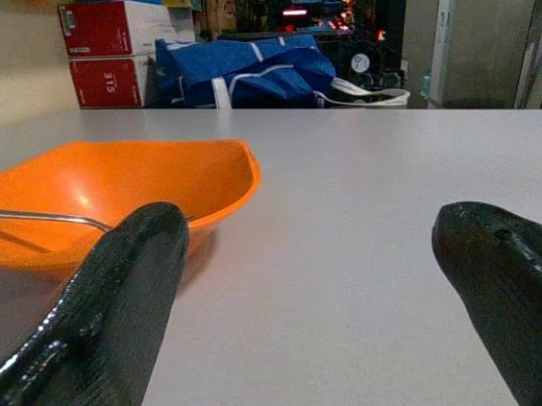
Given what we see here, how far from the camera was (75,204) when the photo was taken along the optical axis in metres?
0.291

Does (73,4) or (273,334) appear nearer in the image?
(273,334)

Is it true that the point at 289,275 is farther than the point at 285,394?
Yes

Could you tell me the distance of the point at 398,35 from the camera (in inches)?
42.11

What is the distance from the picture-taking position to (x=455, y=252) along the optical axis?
0.292ft

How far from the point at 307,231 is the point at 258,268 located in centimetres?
5.5

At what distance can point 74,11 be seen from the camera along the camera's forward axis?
0.778 metres

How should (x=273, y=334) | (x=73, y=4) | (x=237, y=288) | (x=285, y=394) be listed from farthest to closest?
1. (x=73, y=4)
2. (x=237, y=288)
3. (x=273, y=334)
4. (x=285, y=394)

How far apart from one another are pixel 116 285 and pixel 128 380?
0.69 inches

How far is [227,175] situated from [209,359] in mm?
142

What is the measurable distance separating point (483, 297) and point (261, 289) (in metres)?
0.159

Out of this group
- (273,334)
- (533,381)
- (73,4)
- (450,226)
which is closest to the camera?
(533,381)

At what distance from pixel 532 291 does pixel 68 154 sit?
320mm

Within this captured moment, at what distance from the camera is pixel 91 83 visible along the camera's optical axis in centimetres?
82.5

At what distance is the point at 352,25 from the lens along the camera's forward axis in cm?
112.6

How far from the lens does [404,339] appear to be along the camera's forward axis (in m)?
0.186

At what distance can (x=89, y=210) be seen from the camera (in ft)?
0.963

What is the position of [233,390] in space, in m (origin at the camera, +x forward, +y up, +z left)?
(0.167, -0.079, 0.016)

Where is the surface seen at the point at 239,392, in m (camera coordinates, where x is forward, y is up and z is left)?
(0.166, -0.079, 0.013)

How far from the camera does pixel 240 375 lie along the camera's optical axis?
0.173 m

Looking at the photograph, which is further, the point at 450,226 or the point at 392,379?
the point at 392,379

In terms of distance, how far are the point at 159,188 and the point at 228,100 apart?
0.463 m

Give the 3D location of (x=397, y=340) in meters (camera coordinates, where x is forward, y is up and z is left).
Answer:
(0.186, -0.066, -0.060)
